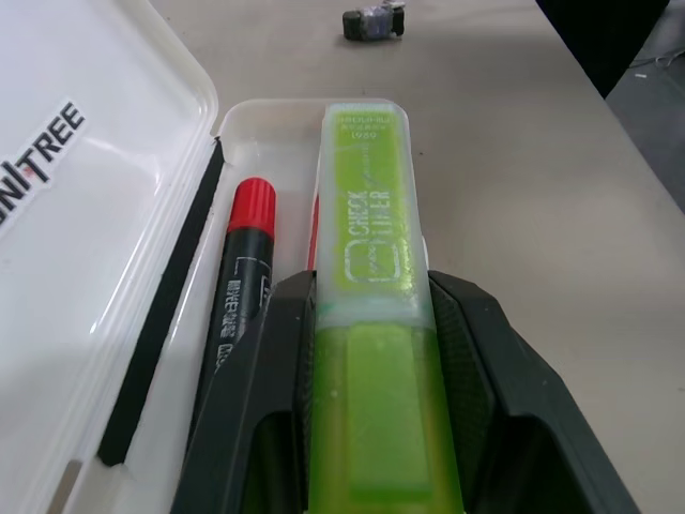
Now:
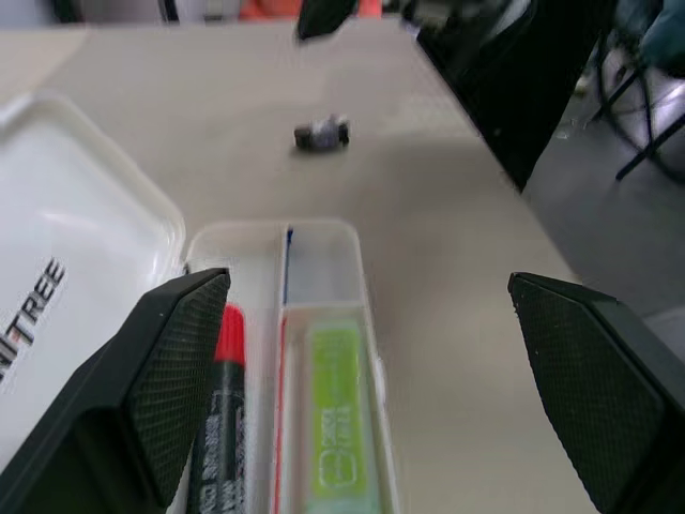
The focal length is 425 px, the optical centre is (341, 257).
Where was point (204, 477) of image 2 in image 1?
[223, 334]
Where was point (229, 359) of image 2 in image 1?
[256, 227]
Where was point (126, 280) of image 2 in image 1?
[152, 142]
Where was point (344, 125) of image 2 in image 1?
[399, 8]
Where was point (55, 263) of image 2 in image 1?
[72, 107]
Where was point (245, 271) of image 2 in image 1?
[281, 155]
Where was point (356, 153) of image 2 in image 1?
[411, 45]
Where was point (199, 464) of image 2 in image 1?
[218, 323]
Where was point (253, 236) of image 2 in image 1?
[290, 115]
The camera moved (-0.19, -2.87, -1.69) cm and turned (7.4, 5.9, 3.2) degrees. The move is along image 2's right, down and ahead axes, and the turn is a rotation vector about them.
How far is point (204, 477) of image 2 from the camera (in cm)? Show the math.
Match in image 1: (223, 334)
Lens distortion: small
Corrected for the turn = (223, 334) rotated by (-7.4, -5.9, -3.2) degrees = (176, 405)
Disparity in y = 405 − 477 = -72 px
Pixels from centre = 405 − 257 = 148 px
Depth = (focal length × move down − pixels from centre × move ahead) ÷ disparity = (425 × (-2.87) − 148 × (-1.69)) ÷ (-72) = (-1219.75 − (-250.12)) ÷ (-72) = -969.63 ÷ (-72) = 13.5 cm
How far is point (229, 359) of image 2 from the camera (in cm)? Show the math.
Match in image 1: (256, 227)
Lens distortion: small
Corrected for the turn = (256, 227) rotated by (-7.4, -5.9, -3.2) degrees = (209, 288)
Disparity in y = 288 − 359 = -71 px
Pixels from centre = 288 − 257 = 31 px
Depth = (focal length × move down − pixels from centre × move ahead) ÷ disparity = (425 × (-2.87) − 31 × (-1.69)) ÷ (-71) = (-1219.75 − (-52.39)) ÷ (-71) = -1167.36 ÷ (-71) = 16.4 cm
